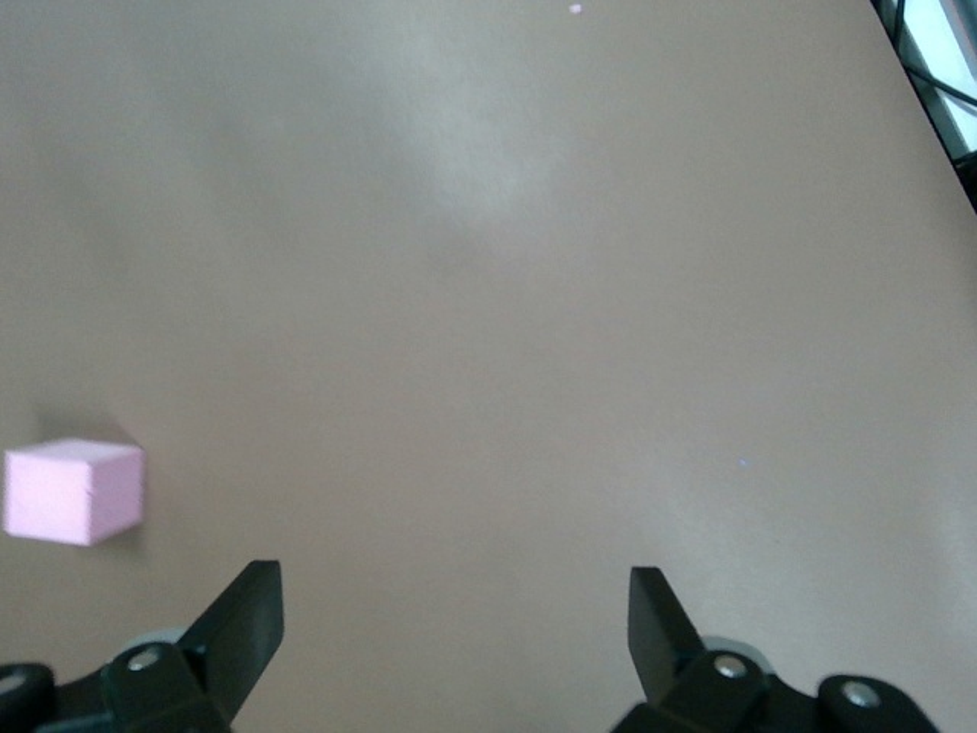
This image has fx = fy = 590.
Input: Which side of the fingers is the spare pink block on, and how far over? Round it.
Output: Estimate: 11 inches to the left.
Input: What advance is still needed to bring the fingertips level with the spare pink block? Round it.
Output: 10 inches ahead.
